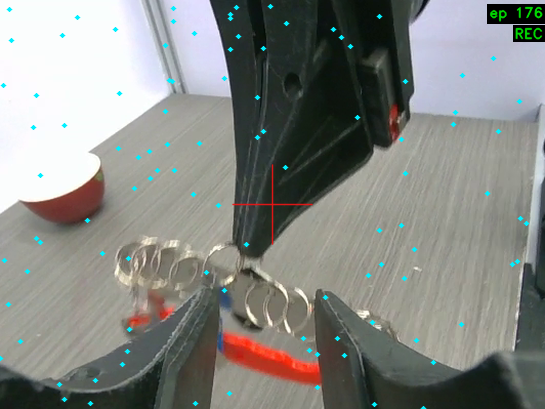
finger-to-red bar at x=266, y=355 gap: 8.5 cm
